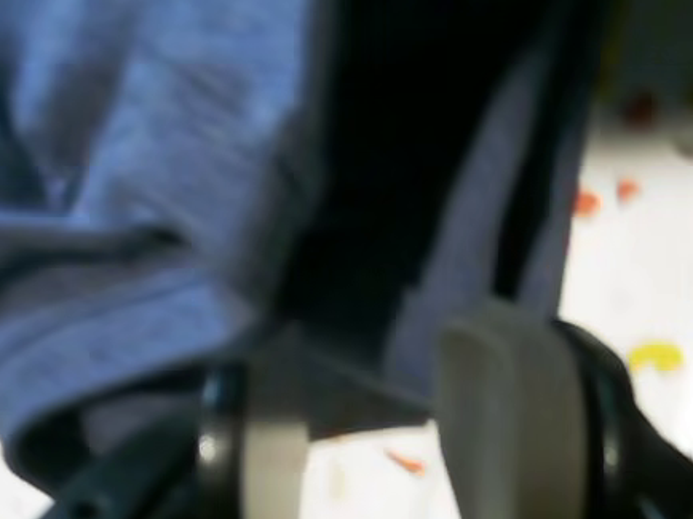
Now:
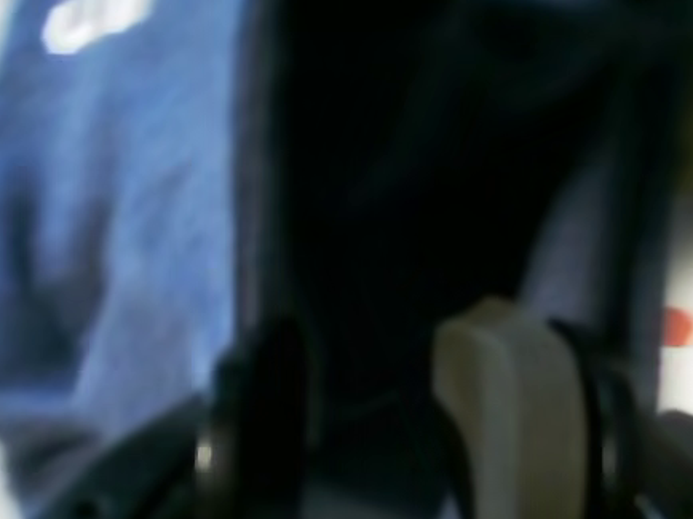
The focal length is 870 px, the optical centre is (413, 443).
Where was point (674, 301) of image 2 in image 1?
[585, 186]
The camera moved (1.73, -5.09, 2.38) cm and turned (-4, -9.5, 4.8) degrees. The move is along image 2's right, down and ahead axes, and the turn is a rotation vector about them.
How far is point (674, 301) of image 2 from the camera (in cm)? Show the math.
Match in image 1: (585, 186)
Lens distortion: small
With the camera's turn undone = (585, 186) rotated by (4, 9.5, -4.8) degrees = (721, 83)
Disparity in y = 83 − 301 = -218 px
Pixels from centre = 83 − 443 = -360 px
Depth = (focal length × move down − pixels from centre × move ahead) ÷ disparity = (870 × (-5.09) − (-360) × 2.38) ÷ (-218) = (-4428.3 − (-856.8)) ÷ (-218) = -3571.5 ÷ (-218) = 16.4 cm
